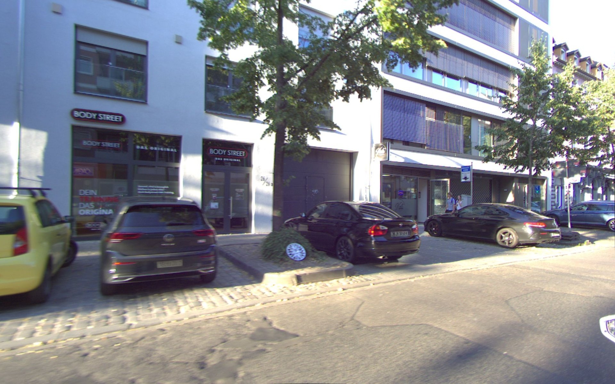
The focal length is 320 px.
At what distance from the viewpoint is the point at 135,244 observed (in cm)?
454

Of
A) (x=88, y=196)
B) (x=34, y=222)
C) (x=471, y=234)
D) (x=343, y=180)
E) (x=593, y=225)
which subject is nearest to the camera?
(x=34, y=222)

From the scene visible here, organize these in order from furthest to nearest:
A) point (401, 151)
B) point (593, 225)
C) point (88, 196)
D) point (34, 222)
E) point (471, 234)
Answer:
point (593, 225) → point (401, 151) → point (471, 234) → point (88, 196) → point (34, 222)

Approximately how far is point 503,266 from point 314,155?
8860 mm

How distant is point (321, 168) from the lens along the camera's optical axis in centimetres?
1445

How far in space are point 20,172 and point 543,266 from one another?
13670mm

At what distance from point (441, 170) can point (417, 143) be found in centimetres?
312

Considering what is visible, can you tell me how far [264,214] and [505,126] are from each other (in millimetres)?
11443

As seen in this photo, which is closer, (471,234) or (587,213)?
(471,234)

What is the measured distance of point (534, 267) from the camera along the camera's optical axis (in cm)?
721

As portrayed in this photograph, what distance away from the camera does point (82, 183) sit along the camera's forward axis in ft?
31.7

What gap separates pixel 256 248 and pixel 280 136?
8.99 ft

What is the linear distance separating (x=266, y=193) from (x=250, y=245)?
428cm

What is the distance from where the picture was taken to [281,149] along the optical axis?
742 centimetres

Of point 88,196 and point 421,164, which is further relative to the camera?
point 421,164

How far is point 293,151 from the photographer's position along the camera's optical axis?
294 inches

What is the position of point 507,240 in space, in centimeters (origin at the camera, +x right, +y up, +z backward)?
(730, -164, -1164)

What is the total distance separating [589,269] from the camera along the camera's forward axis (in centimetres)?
692

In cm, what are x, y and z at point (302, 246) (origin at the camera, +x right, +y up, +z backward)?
(-15, -111, -701)

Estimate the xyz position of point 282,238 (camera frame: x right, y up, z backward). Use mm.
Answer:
(-592, -923, -6870)

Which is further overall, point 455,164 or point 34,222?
point 455,164

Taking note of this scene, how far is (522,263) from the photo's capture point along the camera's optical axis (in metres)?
7.63

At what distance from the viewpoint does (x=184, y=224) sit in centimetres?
491
